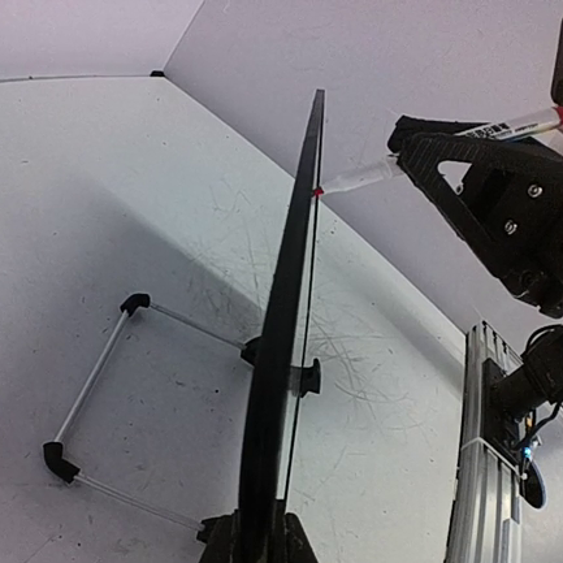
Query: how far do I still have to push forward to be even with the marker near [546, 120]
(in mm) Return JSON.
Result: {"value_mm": 126}
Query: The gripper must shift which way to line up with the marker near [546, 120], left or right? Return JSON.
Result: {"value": "right"}
